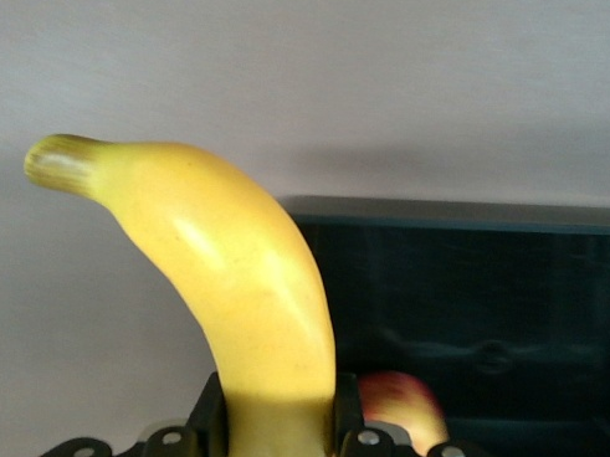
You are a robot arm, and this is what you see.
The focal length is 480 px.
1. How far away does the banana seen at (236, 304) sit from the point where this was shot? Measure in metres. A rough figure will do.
0.13
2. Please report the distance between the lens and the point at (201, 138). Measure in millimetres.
309
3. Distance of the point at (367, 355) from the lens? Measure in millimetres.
340
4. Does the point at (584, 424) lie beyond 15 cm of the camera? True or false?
true
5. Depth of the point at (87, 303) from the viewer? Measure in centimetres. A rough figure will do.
34
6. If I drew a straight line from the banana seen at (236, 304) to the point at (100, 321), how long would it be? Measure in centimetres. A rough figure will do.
25
